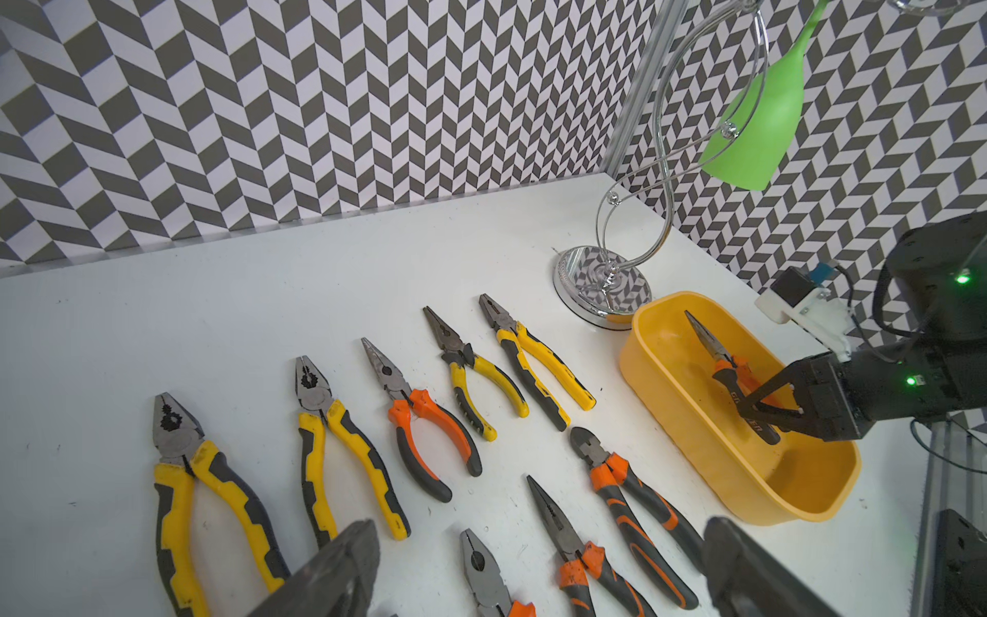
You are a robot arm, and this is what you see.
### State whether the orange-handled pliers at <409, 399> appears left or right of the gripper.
left

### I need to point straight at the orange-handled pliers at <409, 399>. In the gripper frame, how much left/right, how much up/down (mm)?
102 left; 107 down

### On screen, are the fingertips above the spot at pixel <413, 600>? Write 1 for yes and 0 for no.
1

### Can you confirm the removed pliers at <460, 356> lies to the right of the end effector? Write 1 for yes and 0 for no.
0

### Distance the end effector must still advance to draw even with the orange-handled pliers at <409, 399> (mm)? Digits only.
190

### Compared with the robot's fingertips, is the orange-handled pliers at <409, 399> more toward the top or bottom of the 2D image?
top

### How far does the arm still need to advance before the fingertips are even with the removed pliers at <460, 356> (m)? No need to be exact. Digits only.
0.25

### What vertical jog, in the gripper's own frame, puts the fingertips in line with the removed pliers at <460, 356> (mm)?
98 down

